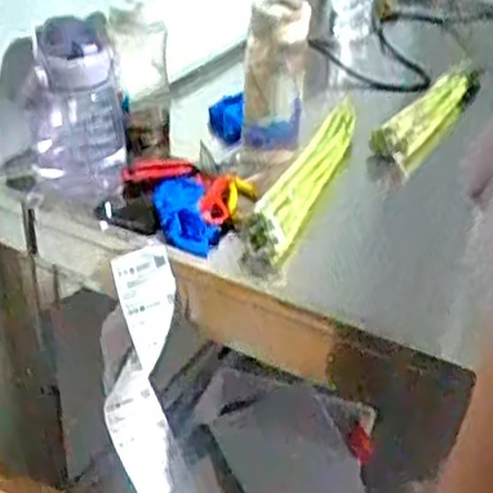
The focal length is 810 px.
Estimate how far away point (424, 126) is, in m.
1.16
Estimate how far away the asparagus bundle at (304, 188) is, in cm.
97.7
